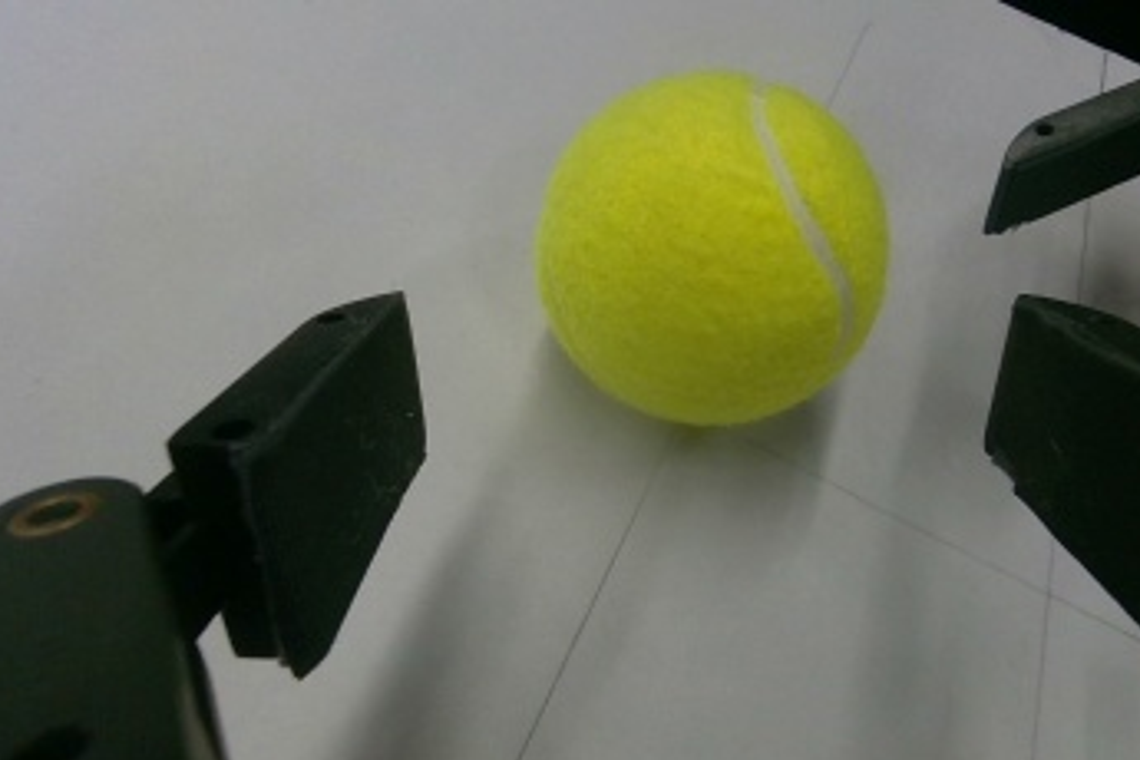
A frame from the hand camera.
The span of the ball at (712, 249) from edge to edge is 6 centimeters.
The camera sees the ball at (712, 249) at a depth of 11 centimeters.
